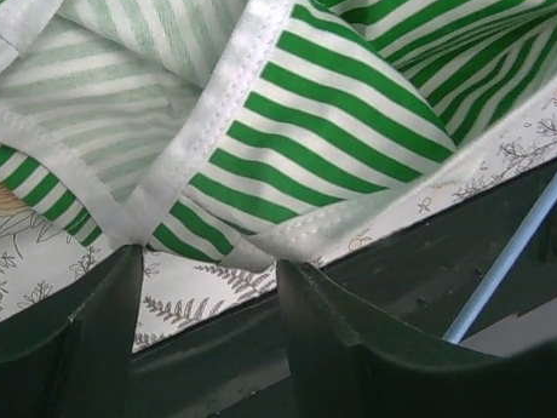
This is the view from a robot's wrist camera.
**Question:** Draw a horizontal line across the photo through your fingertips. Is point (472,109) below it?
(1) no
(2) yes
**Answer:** (1) no

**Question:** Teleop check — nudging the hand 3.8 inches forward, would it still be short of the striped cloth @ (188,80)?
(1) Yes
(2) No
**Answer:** (2) No

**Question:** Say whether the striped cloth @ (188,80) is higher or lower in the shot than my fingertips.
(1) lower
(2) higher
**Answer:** (2) higher

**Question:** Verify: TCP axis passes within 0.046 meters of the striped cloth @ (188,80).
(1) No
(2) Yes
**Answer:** (2) Yes

